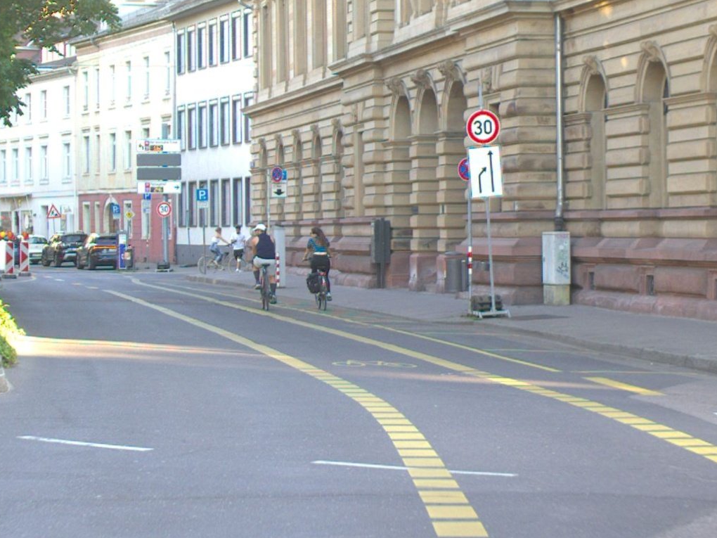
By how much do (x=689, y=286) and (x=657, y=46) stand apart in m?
4.69

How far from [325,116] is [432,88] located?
61.0 feet

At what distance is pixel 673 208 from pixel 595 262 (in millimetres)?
3766

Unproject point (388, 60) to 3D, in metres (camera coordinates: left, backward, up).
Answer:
(-0.73, -59.44, 5.11)

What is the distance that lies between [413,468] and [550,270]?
30.6 metres

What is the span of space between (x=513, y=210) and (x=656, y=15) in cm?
772

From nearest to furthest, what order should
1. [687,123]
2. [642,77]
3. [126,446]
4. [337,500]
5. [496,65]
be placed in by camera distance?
[337,500]
[126,446]
[687,123]
[642,77]
[496,65]

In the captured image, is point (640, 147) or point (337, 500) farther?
point (640, 147)

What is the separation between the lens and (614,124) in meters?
45.0

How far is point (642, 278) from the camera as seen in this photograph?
4204 centimetres

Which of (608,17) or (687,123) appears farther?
(608,17)

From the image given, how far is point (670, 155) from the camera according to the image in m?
41.6

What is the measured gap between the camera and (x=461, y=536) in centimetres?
1217

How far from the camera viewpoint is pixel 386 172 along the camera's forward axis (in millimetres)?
60798

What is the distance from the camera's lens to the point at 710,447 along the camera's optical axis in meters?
17.2

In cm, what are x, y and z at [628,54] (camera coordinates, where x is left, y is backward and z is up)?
(-486, -4347, 384)

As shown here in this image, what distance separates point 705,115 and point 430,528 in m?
27.5

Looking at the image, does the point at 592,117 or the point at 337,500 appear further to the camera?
the point at 592,117

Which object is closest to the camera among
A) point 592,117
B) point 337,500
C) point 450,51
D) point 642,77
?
point 337,500

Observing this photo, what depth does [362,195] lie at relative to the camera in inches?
2757

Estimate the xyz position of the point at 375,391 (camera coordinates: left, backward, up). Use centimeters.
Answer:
(-16, -2331, -118)

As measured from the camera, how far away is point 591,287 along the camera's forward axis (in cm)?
4507

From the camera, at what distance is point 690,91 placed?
3988cm
